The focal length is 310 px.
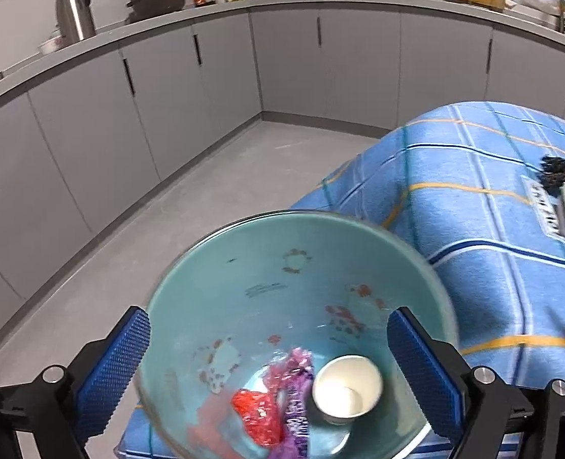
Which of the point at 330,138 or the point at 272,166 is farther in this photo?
the point at 330,138

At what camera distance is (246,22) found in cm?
143.0

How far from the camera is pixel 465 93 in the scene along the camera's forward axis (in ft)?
3.86

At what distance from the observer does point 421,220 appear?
0.25m

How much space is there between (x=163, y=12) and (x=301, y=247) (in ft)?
5.00

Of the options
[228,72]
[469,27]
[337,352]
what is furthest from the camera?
[228,72]

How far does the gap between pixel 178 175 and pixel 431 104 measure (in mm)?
1273

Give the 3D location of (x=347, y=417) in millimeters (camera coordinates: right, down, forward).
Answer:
(63, 177, 253)

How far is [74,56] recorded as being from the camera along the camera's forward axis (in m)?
0.74

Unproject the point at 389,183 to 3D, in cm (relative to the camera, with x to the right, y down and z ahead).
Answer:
(11.2, -4.8, 31.4)

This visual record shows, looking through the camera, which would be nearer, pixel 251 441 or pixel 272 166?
pixel 251 441

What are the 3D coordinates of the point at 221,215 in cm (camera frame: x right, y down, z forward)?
(-24.8, -5.6, 125.2)

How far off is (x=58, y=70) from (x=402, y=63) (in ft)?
4.65

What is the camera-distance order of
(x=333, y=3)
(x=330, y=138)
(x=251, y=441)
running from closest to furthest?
(x=251, y=441), (x=333, y=3), (x=330, y=138)

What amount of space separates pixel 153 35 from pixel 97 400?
52.00 inches

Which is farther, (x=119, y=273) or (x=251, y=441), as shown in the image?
(x=119, y=273)

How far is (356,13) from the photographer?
118.4cm

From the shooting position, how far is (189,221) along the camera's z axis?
123.4 centimetres

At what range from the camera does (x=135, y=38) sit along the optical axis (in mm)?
932

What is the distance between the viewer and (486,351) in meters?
0.15

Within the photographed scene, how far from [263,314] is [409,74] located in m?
1.39

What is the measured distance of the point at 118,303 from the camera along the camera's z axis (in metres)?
0.94

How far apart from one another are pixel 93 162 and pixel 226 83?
81.8cm
